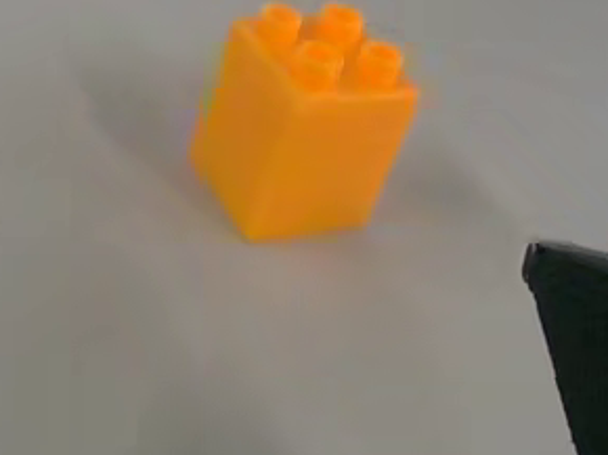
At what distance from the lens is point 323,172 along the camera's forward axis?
0.172 metres

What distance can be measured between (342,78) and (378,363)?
57 millimetres

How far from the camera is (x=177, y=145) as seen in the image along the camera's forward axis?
0.188 m

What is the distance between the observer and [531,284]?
105 mm

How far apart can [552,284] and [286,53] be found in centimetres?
8.6

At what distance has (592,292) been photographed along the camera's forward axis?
9.2 cm

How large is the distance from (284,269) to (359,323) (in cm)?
1.9

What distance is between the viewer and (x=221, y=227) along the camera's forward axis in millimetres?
173

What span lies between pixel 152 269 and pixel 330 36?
2.41 inches

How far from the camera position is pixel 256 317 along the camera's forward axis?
0.157 metres

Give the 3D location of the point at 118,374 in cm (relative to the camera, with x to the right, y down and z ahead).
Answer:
(-3.1, 2.4, 13.5)

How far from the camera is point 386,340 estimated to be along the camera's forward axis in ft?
0.528

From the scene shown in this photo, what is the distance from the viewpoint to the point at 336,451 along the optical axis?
5.46 inches

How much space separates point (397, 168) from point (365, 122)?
37 millimetres

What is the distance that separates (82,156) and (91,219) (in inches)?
0.78

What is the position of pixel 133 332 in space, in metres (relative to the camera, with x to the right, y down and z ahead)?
(-0.030, 0.018, 0.144)

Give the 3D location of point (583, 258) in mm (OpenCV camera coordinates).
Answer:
(30, 3, 94)

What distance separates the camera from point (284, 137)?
163 millimetres
